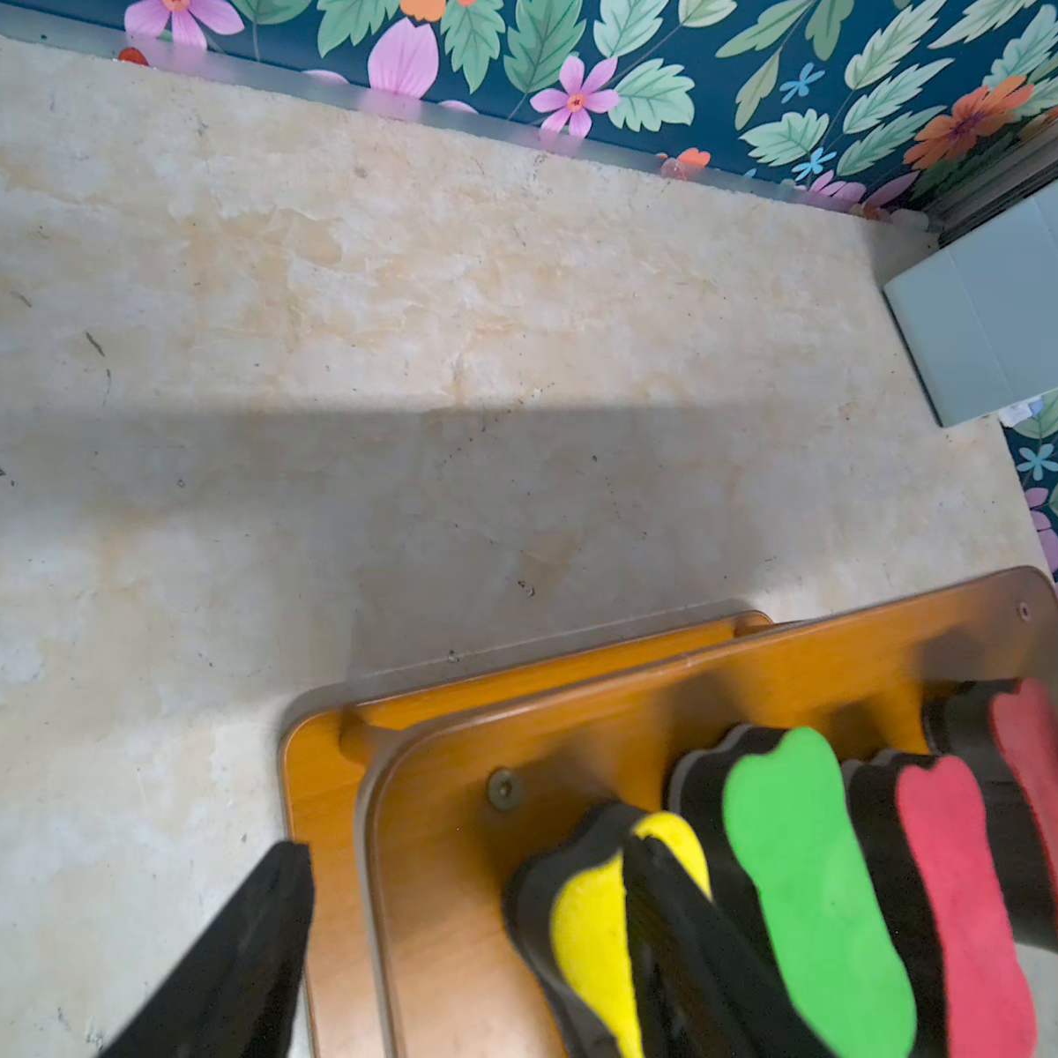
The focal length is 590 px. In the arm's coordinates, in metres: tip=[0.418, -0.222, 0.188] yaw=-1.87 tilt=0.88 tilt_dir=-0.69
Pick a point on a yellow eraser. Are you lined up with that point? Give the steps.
Yellow eraser: pixel (582, 927)
Where the gripper would land if lowered straight down: (421, 842)
Error right in the picture ≈ 0.025 m
Error up in the picture ≈ -0.012 m
Picture right, in the arm's axes = (cos(yaw), sin(yaw)) = (cos(-1.87), sin(-1.87)) = (-0.295, -0.956)
Picture up, in the arm's axes = (-sin(yaw), cos(yaw)) = (0.956, -0.295)
Move = error right × picture right + error up × picture up = 0.025 × (-0.295, -0.956) + (-0.012) × (0.956, -0.295) = (-0.019, -0.020) m
Goal = tip + move = (0.418, -0.222) + (-0.019, -0.020) = (0.399, -0.242) m
Distance to move = √((-0.019)² + (-0.020)²) = 0.028 m
Lined up (within 0.02 m)? 0.028 ≥ 0.02, so no
